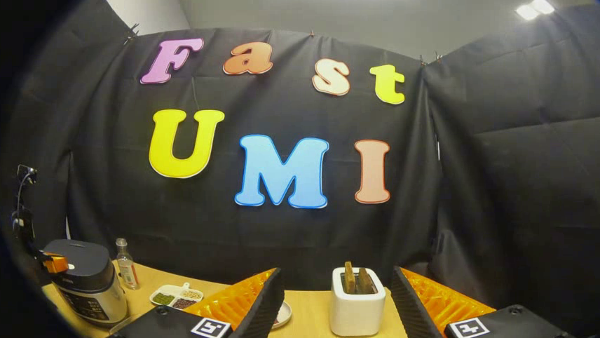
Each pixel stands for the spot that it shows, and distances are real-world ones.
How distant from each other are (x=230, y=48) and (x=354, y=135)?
2.986 feet

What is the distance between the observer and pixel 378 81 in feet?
3.706

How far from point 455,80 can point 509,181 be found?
2.328ft

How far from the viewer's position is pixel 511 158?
1.792 ft

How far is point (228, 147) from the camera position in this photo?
3.060 feet

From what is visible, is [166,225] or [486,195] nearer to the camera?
[486,195]

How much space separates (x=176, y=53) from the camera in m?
1.009

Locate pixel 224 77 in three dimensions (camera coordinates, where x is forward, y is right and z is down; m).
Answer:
(1.004, -0.402, -0.522)

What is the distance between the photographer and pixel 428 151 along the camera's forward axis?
3.393ft

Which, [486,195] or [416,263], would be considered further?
[416,263]

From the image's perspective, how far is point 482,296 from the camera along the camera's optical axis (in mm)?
565

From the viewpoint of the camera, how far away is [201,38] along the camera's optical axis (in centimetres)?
104.8

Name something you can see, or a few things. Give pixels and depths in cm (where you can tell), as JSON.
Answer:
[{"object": "white toaster", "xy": [357, 302], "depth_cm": 40.1}, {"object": "small sectioned dish", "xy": [174, 297], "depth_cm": 52.4}, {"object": "rice cooker", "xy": [88, 279]}, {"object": "bottle", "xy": [126, 263]}]

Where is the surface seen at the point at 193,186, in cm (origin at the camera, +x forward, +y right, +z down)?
(88.3, -46.7, 7.8)

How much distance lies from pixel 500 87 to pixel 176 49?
1.722m

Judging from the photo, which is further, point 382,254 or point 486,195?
point 382,254

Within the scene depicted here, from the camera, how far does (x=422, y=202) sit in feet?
3.212

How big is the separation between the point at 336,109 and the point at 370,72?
0.396 meters
